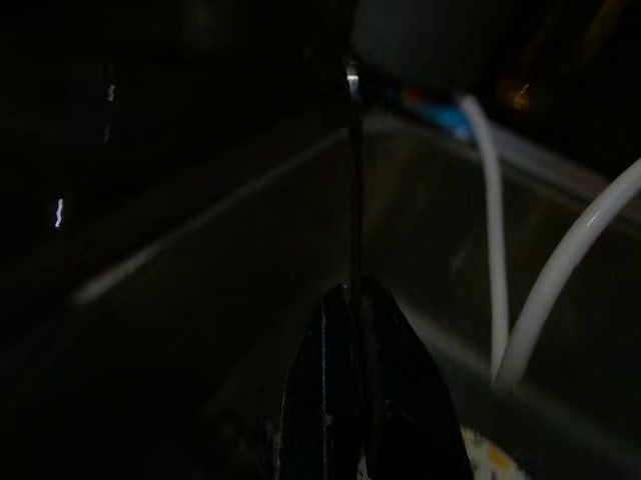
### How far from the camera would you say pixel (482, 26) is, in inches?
Roughly 11.0 in from the viewpoint.

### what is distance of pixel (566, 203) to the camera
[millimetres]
That's 312 mm.

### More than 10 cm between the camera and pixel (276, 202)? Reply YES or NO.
YES.

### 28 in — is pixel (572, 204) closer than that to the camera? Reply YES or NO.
YES.

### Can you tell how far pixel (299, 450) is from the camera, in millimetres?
I'd say 63 mm.

